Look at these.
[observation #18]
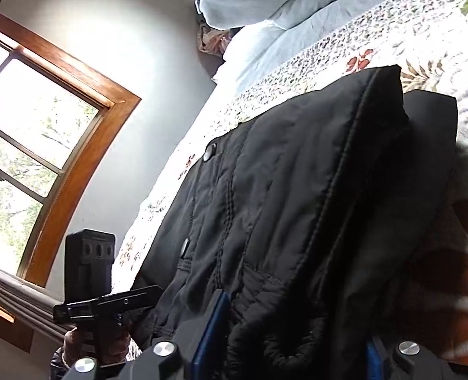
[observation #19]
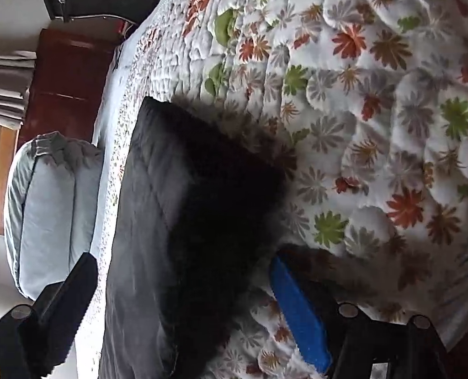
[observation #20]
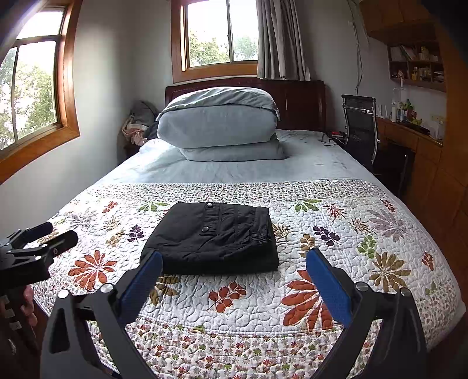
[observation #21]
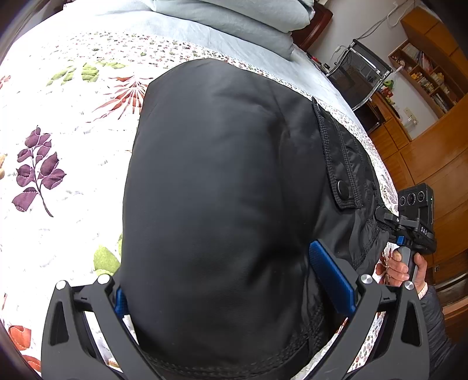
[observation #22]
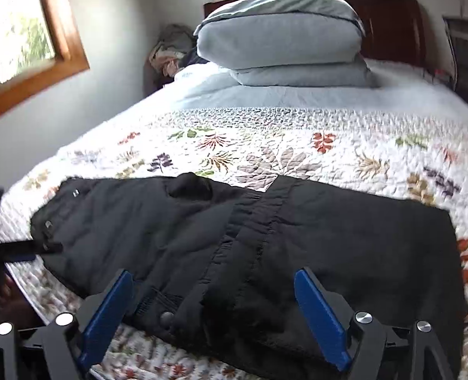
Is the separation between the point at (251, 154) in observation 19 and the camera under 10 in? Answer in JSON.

{"value": true}

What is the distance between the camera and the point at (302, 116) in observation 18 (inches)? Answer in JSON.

{"value_in": 5.2}

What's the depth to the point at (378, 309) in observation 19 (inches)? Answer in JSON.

{"value_in": 3.2}

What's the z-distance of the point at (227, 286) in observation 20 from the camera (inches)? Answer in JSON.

{"value_in": 14.1}

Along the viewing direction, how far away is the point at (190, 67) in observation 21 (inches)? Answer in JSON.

{"value_in": 4.4}

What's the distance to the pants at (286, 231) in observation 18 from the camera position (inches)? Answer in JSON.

{"value_in": 4.2}

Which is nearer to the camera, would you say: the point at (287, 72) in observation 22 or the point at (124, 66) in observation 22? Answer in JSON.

{"value": "point at (287, 72) in observation 22"}

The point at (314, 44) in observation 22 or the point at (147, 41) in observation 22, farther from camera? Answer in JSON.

{"value": "point at (147, 41) in observation 22"}

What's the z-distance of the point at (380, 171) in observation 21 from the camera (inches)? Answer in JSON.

{"value_in": 19.8}

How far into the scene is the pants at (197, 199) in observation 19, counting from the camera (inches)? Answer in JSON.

{"value_in": 4.2}

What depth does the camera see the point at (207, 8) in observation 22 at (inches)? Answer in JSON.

{"value_in": 63.4}

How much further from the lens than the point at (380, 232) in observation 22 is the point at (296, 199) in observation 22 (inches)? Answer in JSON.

{"value_in": 2.2}

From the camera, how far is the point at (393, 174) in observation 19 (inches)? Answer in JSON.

{"value_in": 3.2}

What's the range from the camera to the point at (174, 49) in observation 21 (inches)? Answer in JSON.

{"value_in": 10.3}

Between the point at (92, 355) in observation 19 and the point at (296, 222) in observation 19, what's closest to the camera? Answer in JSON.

{"value": "point at (296, 222) in observation 19"}

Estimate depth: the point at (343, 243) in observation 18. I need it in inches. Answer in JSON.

{"value_in": 3.8}

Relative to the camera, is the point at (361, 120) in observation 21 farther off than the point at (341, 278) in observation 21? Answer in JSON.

{"value": true}

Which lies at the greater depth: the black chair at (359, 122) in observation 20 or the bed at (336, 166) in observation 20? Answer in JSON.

{"value": "black chair"}

